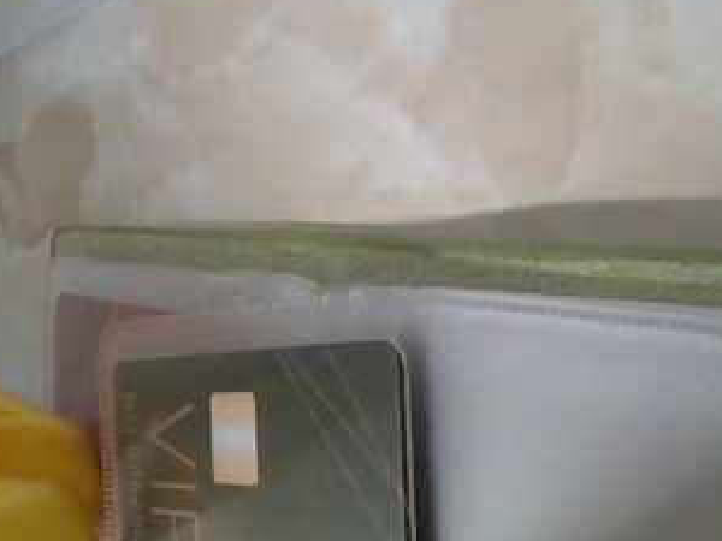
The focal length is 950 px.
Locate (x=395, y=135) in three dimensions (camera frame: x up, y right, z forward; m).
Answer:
(0.016, 0.004, 0.115)

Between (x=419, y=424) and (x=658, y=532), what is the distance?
33 millimetres

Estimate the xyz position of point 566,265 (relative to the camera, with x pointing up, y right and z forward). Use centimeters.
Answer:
(0.0, 2.1, 9.7)

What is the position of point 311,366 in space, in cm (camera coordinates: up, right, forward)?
(-1.3, -0.6, 12.3)

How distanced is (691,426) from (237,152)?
76 millimetres

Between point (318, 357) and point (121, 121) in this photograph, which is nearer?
point (318, 357)

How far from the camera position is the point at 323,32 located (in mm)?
125

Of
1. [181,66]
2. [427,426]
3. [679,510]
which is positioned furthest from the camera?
[181,66]

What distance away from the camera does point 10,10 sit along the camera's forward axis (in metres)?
0.19

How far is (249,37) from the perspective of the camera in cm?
13.6

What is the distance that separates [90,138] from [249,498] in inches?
2.86

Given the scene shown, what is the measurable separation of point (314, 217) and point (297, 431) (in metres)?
0.03

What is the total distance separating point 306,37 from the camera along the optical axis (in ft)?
0.42

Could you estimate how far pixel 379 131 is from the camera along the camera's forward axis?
0.385 ft

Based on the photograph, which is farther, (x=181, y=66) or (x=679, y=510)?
(x=181, y=66)

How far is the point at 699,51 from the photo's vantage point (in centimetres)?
8.8

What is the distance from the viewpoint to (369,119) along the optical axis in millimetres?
119

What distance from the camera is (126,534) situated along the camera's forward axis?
14.7 centimetres

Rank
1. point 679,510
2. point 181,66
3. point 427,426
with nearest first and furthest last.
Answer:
1. point 679,510
2. point 427,426
3. point 181,66

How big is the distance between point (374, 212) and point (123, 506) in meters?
0.07

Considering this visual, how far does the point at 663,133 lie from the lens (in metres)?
0.09

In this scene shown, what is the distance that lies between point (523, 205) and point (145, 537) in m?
0.08
